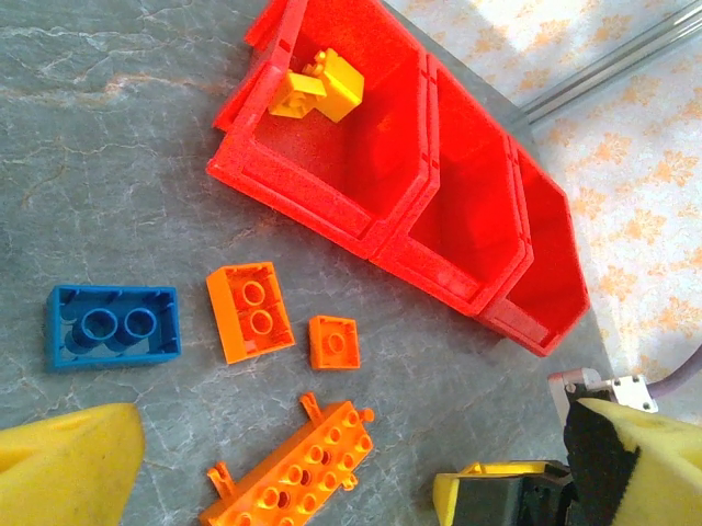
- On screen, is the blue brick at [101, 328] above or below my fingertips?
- Above.
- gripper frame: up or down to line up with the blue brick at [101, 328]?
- Down.
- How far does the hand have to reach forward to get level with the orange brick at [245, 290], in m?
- Around 0.134 meters.
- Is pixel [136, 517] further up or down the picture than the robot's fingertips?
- Down.
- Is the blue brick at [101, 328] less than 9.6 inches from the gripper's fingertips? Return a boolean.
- True
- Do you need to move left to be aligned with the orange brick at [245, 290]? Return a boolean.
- True
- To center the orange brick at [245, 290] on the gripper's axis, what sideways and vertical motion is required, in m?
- 0.058 meters to the left, 0.043 meters down.
